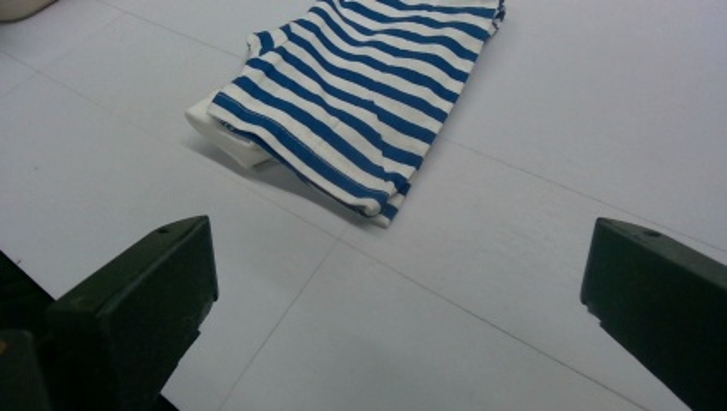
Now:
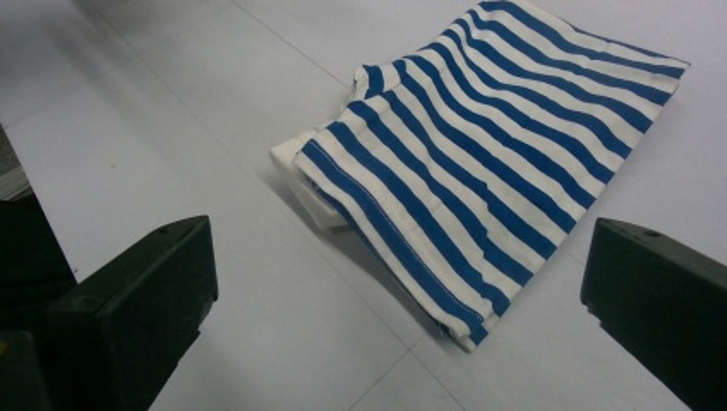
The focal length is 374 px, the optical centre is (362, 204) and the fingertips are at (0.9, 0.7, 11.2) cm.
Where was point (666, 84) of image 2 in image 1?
[491, 3]
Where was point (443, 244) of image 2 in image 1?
[347, 151]
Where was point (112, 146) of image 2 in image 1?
[31, 151]
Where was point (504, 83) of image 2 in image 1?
[376, 29]
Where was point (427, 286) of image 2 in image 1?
[340, 183]
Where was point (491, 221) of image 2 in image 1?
[382, 127]
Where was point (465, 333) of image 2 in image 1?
[376, 206]
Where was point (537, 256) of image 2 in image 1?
[422, 143]
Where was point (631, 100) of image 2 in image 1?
[470, 19]
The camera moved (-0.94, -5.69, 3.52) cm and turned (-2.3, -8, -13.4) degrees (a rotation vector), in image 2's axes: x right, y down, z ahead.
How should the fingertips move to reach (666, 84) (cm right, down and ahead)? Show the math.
Same point in image 1: (491, 3)
Lens distortion: small
With the camera's turn undone = (491, 3) rotated by (2.3, 8, 13.4) degrees = (607, 14)
Parallax in y = 14 - 84 = -70 px
Pixels from centre = 14 - 204 = -190 px
Depth = (focal length × move down - pixels from centre × move ahead) / parallax = (374 × (-5.69) - (-190) × 3.52) / (-70) = (-2128.06 - (-668.8)) / (-70) = -1459.26 / (-70) = 20.8 cm
Right of the camera = (x - centre x) × depth / focal length = (666 - 362) × 20.8 / 374 = 16.9 cm
Down from the camera = (y - centre y) × depth / focal length = (84 - 204) × 20.8 / 374 = -6.7 cm
Offset = (right, down, depth) - fingertips = (16.9, -6.7, 20.8) - (0.9, 0.7, 11.2) = (16.0, -7.4, 9.6) cm
Would the fingertips close on that exact spot? no
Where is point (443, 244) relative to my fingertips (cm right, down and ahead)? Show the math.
Same point in image 1: (347, 151)
Lens distortion: small
With the camera's turn undone = (347, 151) rotated by (2.3, 8, 13.4) degrees = (414, 139)
Parallax in y = 139 - 244 = -105 px
Pixels from centre = 139 - 204 = -65 px
Depth = (focal length × move down - pixels from centre × move ahead) / parallax = (374 × (-5.69) - (-65) × 3.52) / (-105) = (-2128.06 - (-228.8)) / (-105) = -1899.26 / (-105) = 18.1 cm
Right of the camera = (x - centre x) × depth / focal length = (443 - 362) × 18.1 / 374 = 3.9 cm
Down from the camera = (y - centre y) × depth / focal length = (244 - 204) × 18.1 / 374 = 1.9 cm
Offset = (right, down, depth) - fingertips = (3.9, 1.9, 18.1) - (0.9, 0.7, 11.2) = (3.0, 1.2, 6.9) cm
Would the fingertips close on that exact spot? no
